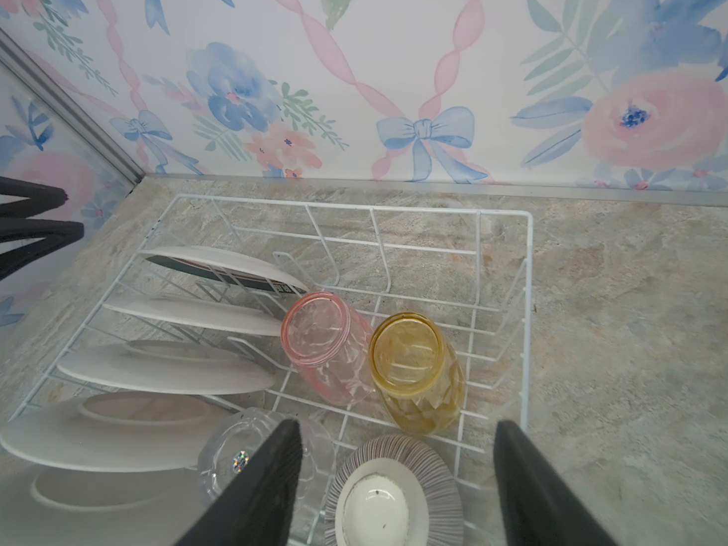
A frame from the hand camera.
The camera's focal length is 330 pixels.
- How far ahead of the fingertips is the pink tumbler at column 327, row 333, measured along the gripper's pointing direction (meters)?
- about 0.164 meters
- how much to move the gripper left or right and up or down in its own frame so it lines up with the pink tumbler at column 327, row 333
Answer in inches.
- 2.2 inches to the left, then 4.1 inches down
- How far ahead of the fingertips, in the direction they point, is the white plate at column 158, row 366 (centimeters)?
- about 14.6 centimeters
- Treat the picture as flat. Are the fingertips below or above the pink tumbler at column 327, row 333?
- below
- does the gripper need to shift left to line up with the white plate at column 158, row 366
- yes
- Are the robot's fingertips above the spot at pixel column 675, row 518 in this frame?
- yes
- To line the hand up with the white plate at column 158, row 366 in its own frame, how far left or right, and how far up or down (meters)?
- 0.194 meters to the left, then 0.119 meters down
